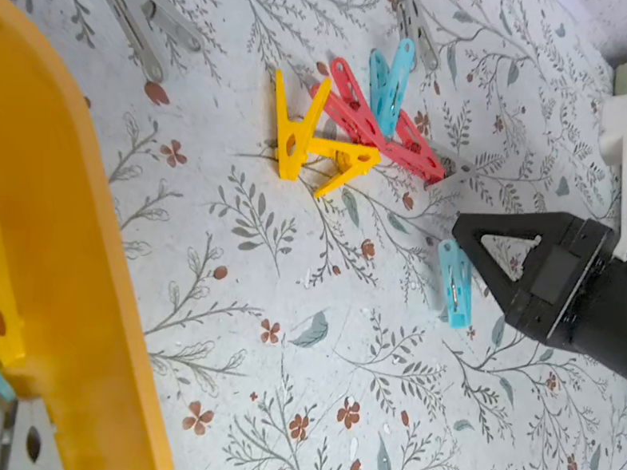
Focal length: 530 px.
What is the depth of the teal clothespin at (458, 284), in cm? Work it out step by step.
Physical span: about 6.2 cm
Endpoints: (452, 239), (464, 328)
Span in pixels = sqrt((464 - 452)^2 + (328 - 239)^2) = 90 px
Distance from the camera = focal length * physical span / span in pixels = 530 * 6.2 / 90 = 36.5 cm
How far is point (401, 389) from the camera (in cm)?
34.1
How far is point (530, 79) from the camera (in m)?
0.512
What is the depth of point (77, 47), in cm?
22.8
